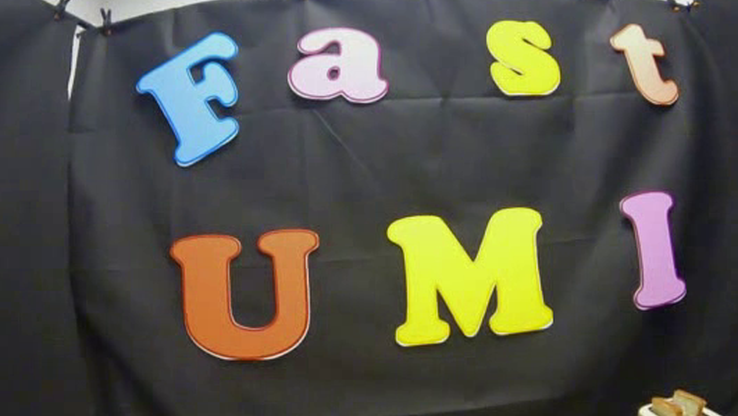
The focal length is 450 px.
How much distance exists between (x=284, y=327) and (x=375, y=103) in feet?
1.853

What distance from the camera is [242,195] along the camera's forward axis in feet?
2.951

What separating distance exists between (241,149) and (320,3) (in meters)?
0.470

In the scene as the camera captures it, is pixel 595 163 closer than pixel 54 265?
No

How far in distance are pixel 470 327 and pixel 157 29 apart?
3.556ft

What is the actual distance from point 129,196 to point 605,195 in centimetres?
104.3

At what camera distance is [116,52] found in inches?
37.04

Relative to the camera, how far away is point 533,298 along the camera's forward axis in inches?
33.50

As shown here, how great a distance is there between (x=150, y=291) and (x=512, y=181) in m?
0.805

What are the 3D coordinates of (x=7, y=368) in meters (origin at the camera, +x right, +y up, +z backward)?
(-0.679, -0.338, -0.583)

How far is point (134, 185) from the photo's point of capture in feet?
2.904

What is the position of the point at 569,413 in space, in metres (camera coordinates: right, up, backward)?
(0.456, -0.490, -0.804)

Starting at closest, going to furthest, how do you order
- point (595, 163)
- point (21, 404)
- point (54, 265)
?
1. point (21, 404)
2. point (54, 265)
3. point (595, 163)

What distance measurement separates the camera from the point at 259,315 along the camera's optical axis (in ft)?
2.762

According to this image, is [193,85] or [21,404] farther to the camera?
[193,85]

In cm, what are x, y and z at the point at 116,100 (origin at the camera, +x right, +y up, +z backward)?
(-59.6, 30.7, -91.7)

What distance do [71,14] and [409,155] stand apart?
94.9cm

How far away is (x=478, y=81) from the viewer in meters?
0.935

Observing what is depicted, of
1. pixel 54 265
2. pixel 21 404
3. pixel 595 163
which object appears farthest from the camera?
pixel 595 163

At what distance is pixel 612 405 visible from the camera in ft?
2.627

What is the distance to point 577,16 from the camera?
0.946 metres

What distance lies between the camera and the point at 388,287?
0.856m

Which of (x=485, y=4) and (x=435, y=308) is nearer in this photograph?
(x=435, y=308)
